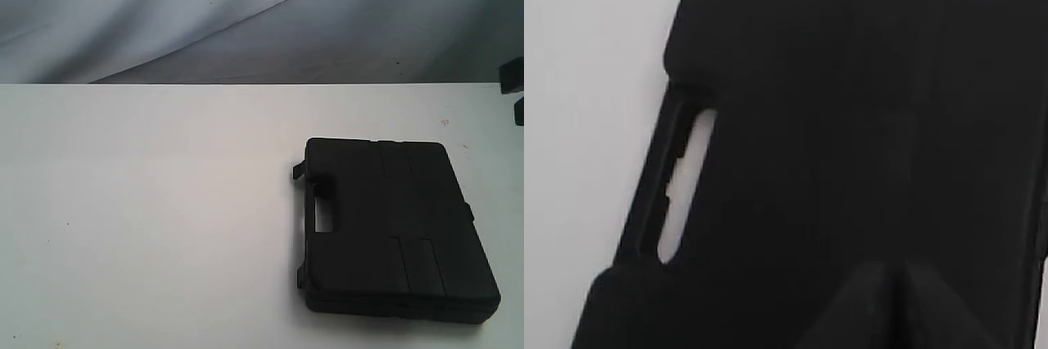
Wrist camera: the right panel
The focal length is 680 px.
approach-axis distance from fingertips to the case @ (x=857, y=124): 22.6 centimetres
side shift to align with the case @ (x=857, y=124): left by 1.3 centimetres
